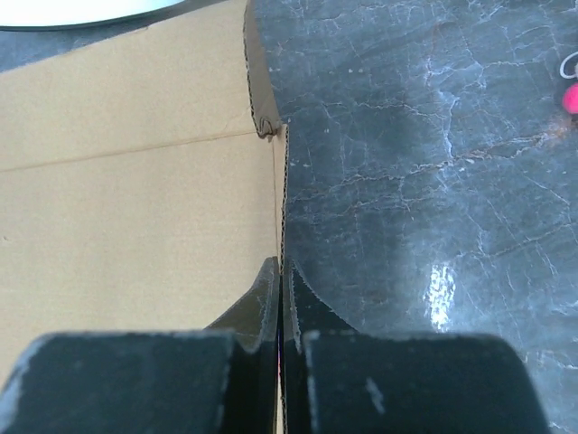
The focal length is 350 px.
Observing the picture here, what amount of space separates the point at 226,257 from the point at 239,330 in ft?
0.38

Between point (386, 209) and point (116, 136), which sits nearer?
point (116, 136)

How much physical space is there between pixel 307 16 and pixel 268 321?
9.75 inches

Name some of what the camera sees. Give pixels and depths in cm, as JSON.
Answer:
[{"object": "box", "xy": [136, 208], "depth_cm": 21.6}]

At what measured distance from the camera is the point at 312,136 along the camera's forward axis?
258 mm

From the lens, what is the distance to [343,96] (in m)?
0.25

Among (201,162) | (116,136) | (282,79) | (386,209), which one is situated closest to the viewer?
(201,162)

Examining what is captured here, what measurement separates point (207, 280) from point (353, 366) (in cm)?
17.3

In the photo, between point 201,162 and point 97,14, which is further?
point 97,14

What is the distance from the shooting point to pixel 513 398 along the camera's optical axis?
0.101 feet

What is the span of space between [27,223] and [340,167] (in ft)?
0.75

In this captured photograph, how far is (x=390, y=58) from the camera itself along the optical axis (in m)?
0.24

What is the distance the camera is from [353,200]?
0.25 metres

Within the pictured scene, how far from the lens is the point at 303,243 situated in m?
0.26

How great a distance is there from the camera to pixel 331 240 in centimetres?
25.3

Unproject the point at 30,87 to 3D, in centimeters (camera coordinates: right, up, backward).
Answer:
(-17.6, 8.9, -23.9)

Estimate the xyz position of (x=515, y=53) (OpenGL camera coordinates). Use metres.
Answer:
(0.143, 0.103, -0.219)

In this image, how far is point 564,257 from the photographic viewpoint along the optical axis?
0.21m
